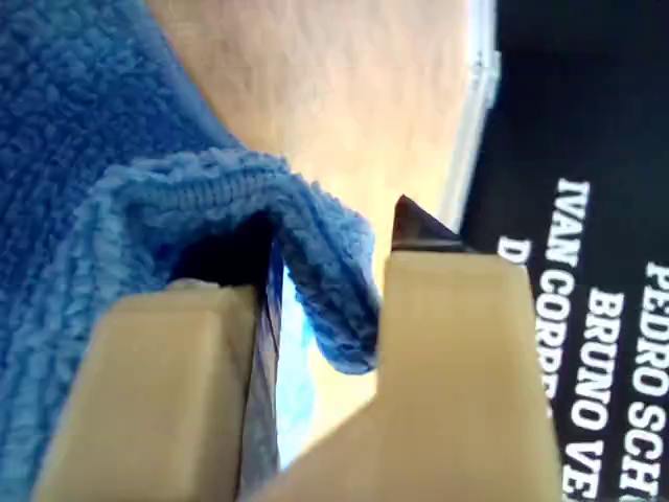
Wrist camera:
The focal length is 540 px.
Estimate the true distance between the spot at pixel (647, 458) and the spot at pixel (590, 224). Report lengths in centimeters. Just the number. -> 21.5
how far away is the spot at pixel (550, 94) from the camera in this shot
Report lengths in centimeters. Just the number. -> 57.4
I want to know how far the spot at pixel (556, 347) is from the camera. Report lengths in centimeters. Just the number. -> 48.3
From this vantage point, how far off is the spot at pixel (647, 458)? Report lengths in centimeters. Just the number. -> 44.1
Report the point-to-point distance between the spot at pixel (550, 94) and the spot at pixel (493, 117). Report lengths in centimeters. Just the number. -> 6.7
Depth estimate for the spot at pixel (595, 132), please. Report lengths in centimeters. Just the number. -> 55.4
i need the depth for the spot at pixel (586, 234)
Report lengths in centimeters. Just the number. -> 51.7
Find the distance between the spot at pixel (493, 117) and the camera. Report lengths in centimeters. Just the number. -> 57.2
